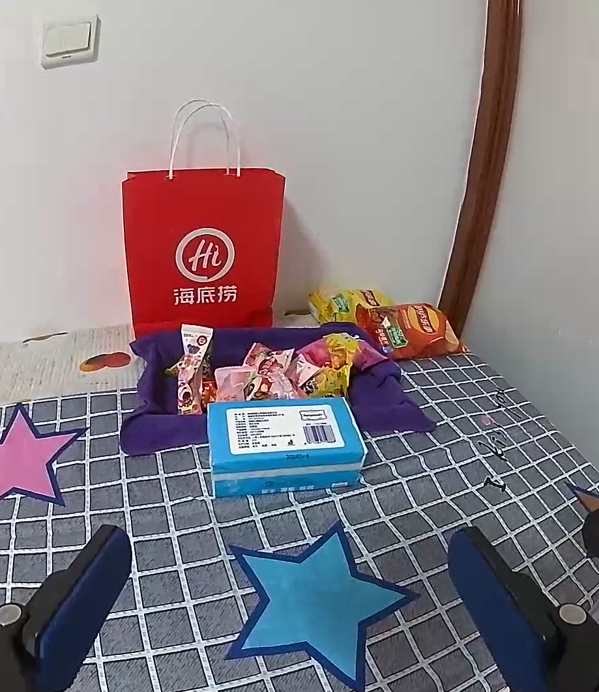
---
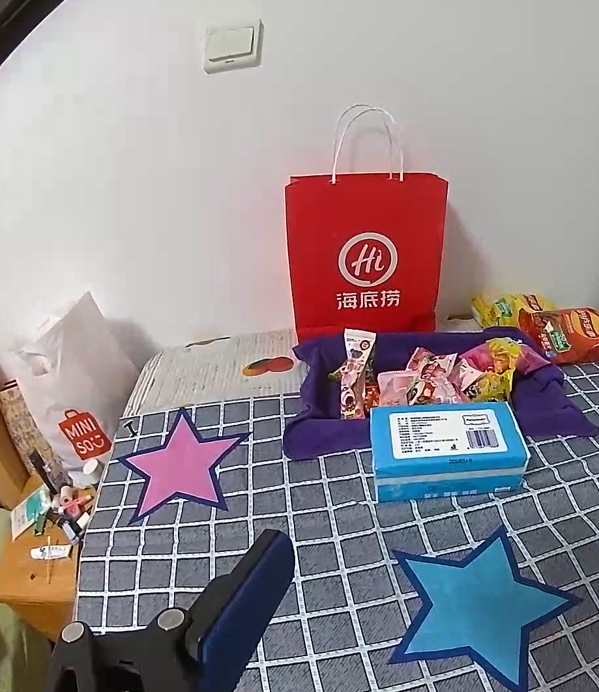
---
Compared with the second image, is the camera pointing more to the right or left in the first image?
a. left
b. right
b
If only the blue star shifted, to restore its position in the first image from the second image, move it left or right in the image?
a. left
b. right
a
